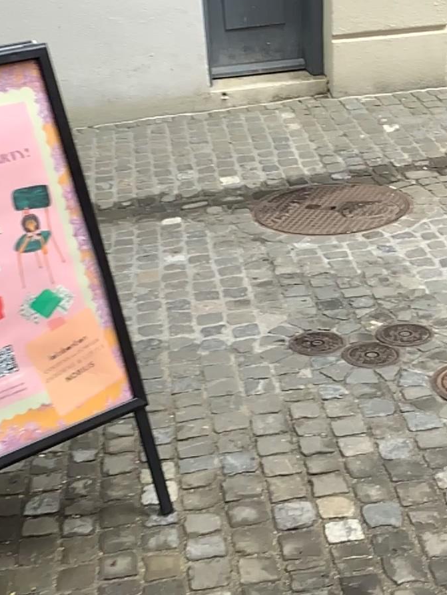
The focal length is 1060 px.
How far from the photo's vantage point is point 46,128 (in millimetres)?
2446

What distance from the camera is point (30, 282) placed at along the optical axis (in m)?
2.43

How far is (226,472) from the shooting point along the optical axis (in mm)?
2768

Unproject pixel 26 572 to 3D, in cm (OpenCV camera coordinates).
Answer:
(-45, 63, 246)

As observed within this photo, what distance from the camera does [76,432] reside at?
8.13 feet

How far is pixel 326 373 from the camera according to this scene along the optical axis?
10.6 ft

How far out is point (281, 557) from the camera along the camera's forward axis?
2.42 metres

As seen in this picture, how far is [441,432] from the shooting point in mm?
2847

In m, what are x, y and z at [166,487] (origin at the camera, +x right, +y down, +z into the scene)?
(-0.15, 0.48, 2.73)

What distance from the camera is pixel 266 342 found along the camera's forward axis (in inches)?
136

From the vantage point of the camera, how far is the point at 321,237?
14.3 feet
